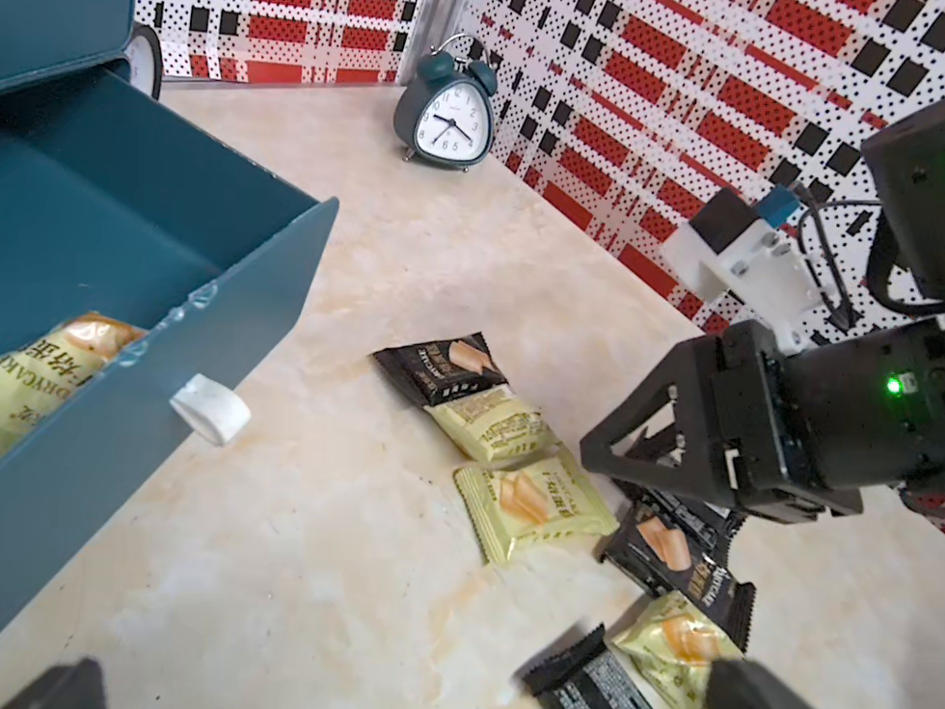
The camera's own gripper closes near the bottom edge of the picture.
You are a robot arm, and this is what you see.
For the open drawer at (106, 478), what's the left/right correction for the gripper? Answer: 8.6 cm to the left.
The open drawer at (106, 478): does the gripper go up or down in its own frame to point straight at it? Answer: Down.
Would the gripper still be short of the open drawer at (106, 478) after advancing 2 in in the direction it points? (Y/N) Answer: Y.
